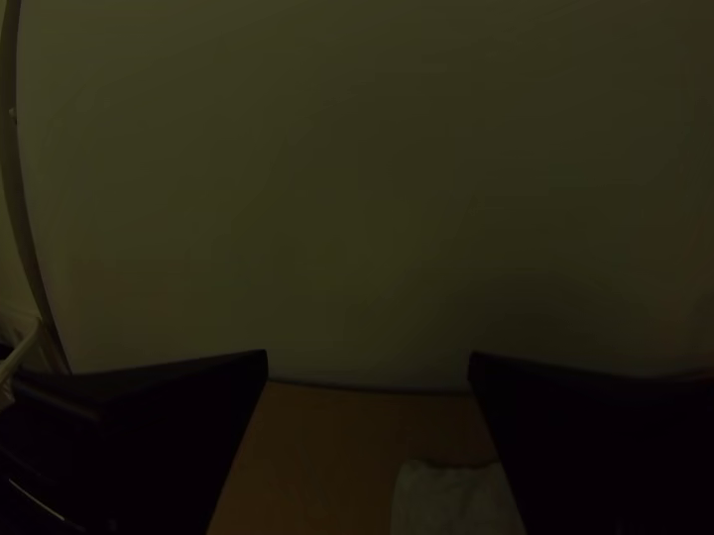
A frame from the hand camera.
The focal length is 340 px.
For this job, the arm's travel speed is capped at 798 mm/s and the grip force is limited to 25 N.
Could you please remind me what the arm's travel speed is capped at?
The arm's travel speed is capped at 798 mm/s.
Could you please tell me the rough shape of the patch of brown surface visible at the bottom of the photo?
Roughly a trapezoid
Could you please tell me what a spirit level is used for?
A spirit level is used to check whether a surface is perfectly horizontal or vertical.
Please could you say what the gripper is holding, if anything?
Nothing that can be seen
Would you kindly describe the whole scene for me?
The photo is very dimly lit, with a large plain, pale upright surface filling most of the view. Two dark gripper fingers reach in from the lower left and lower right, with a brown surface between them. A pale, cloth-like item lies partly in view at the bottom.
How far back from the lens is the spot at pixel (455, 498)? No need to be exact.
around 12 inches
